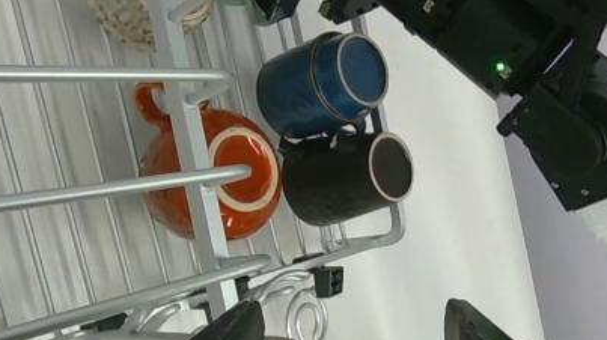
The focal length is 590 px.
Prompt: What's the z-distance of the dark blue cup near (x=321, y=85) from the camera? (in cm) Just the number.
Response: 39.0

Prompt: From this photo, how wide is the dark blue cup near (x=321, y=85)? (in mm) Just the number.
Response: 62

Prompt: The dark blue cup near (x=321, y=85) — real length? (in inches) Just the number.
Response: 3.7

